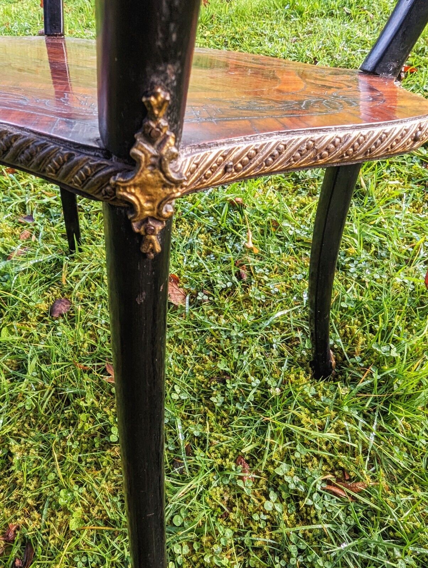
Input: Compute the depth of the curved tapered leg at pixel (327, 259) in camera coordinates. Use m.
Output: The camera is 0.568 m from the curved tapered leg at pixel (327, 259).
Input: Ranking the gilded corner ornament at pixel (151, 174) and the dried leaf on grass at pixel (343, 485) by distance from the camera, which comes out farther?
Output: The dried leaf on grass is more distant.
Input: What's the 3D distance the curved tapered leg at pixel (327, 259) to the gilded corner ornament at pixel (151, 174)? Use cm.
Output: Roughly 29.7 cm in a straight line.
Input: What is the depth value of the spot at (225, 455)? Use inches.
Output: It's 23.1 in away.
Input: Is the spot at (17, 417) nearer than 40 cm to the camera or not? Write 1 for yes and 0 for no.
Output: 0
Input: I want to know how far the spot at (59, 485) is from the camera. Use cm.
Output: Around 55.8 cm.
